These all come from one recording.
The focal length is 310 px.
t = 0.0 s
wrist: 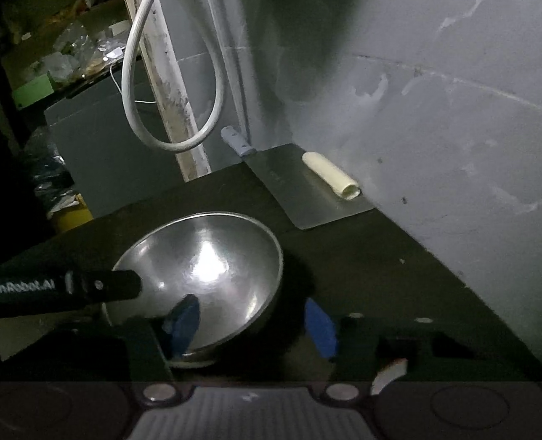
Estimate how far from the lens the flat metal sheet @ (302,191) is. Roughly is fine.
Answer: 13 inches
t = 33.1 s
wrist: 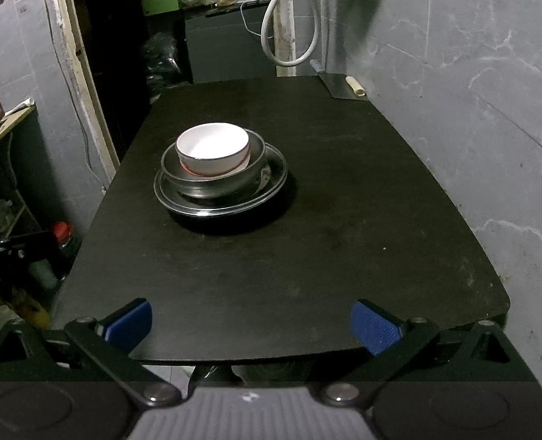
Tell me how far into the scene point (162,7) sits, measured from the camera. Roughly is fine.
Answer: 63 inches
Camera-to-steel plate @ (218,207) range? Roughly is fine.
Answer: 13 inches
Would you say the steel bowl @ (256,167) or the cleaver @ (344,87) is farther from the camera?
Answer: the cleaver
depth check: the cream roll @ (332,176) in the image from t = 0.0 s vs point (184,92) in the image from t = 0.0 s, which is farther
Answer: point (184,92) in the image from t = 0.0 s
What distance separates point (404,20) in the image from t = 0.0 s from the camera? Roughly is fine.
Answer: 6 inches
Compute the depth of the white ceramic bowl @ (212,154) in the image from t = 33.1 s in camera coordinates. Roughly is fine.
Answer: 13 inches
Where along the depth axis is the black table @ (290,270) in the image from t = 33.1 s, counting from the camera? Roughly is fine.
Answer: 12 inches
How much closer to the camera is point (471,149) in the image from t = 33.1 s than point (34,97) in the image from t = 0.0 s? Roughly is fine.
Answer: 36 inches
